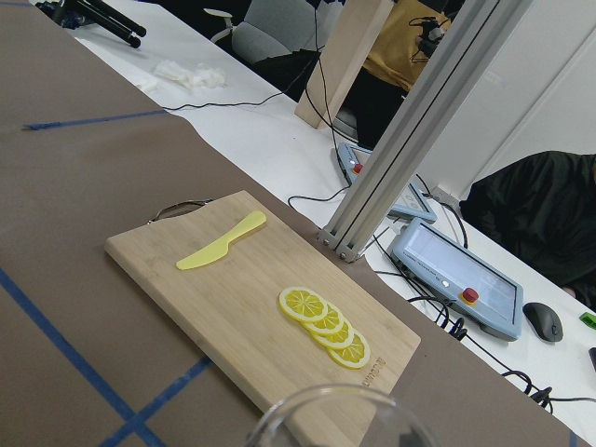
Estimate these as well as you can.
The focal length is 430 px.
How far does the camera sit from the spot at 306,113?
The camera is 1.305 m from the spot at 306,113.
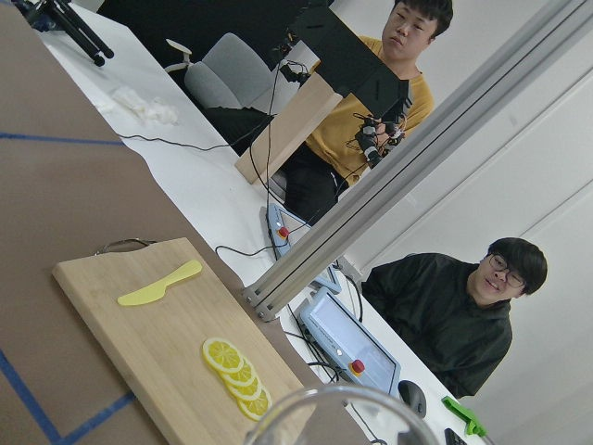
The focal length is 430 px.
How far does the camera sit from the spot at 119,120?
The camera is 1.087 m from the spot at 119,120.
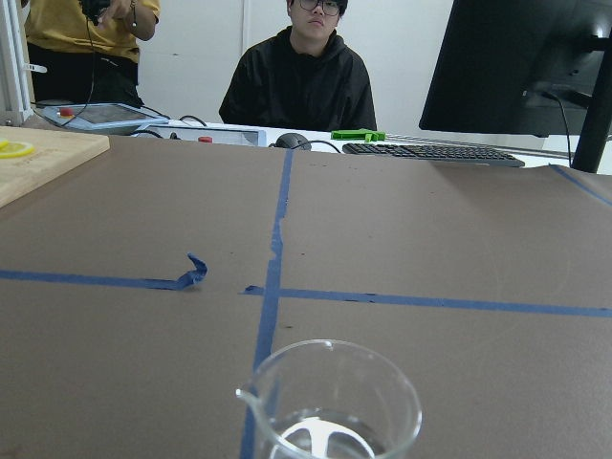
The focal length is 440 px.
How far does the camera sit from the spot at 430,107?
The camera is 0.701 m from the spot at 430,107.
